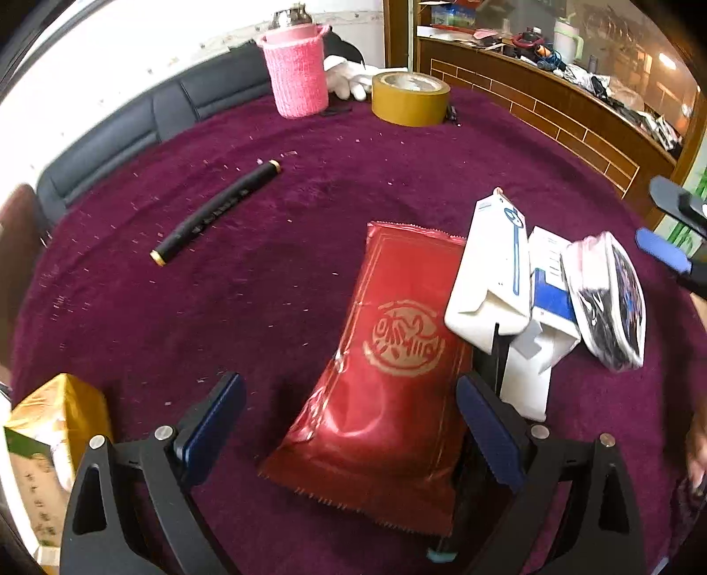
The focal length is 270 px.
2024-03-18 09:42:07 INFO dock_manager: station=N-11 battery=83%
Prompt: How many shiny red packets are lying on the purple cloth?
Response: One

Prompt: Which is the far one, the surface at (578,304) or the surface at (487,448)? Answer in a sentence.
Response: The surface at (578,304) lies farther out.

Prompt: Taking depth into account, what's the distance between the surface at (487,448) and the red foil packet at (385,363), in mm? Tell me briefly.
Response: Around 57 mm.

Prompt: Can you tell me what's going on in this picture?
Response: Dark gripper fingers with blue pads reach over a table covered in a deep purple cloth. A shiny red packet lies in the middle, with white cartons and a clear-windowed pouch to its right and a dark pen-like stick further back. Behind the table are a dark padded seat and a cluttered wooden counter.

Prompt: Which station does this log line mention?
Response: The log line gives the station as N-11.

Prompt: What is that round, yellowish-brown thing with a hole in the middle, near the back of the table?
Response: A roll of tape

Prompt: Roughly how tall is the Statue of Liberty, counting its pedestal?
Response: It stands about 93 metres tall from the ground to the tip of the torch.

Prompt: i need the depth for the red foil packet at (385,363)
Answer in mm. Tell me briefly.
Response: Looks like 116 mm.

